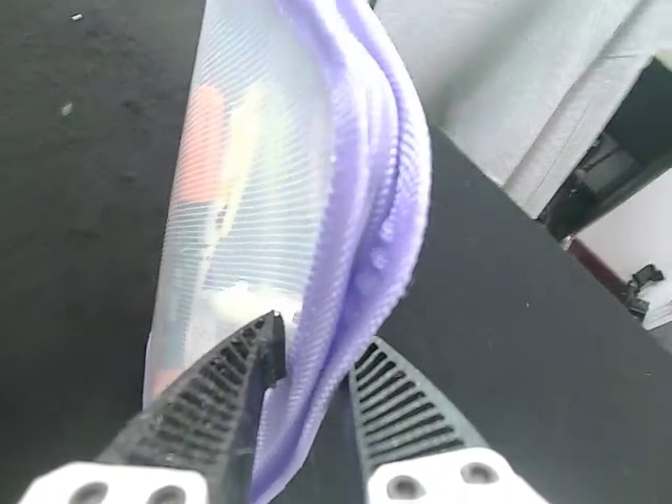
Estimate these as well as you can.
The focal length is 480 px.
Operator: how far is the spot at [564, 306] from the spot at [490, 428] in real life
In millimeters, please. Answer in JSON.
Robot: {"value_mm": 149}
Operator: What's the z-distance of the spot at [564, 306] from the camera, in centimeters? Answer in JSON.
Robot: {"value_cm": 41.1}
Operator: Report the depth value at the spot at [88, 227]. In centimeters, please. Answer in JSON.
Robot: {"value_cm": 27.4}
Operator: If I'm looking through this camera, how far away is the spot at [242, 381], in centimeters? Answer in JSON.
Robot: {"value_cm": 10.6}
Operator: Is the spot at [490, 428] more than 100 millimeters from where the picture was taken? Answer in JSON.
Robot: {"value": true}
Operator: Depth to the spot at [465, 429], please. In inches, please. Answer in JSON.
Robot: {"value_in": 3.5}
